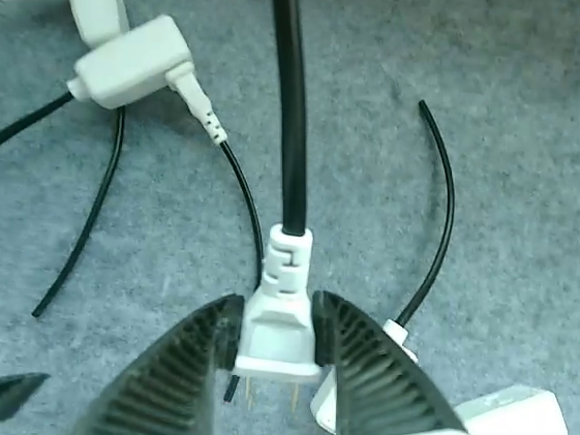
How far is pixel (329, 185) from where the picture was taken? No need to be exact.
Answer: 10in
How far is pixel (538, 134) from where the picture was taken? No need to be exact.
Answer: 10in
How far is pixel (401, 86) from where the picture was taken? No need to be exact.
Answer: 10in
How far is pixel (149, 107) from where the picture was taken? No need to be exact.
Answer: 10in
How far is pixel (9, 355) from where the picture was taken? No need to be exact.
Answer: 9in
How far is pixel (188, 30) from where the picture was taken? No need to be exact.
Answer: 10in
